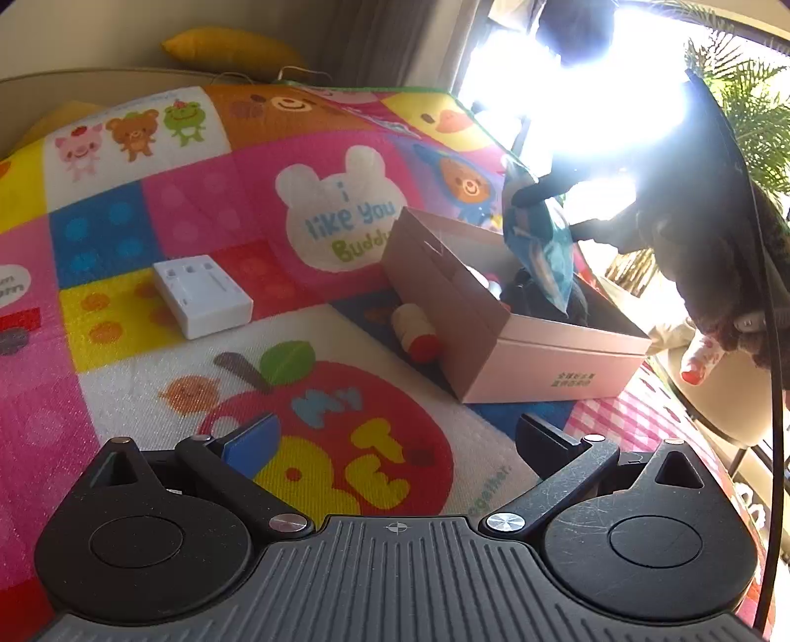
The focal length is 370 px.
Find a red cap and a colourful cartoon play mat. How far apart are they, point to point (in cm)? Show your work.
Red cap: pixel (425, 349), depth ≈ 25.2 cm
Colourful cartoon play mat: pixel (147, 222), depth ≈ 25.9 cm
Difference across the image ≈ 25.8 cm
Depth difference = 25.9 - 25.2 = 0.7 cm
Distance = √(difference across the image² + depth difference²) = √(25.8² + 0.7²) = 25.8 cm
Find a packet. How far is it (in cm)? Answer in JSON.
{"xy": [540, 246], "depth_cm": 25.8}
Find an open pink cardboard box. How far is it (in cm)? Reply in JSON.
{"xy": [543, 365], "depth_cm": 23.5}
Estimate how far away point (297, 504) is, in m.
0.137
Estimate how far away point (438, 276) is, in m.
0.274
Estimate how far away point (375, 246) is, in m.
0.382
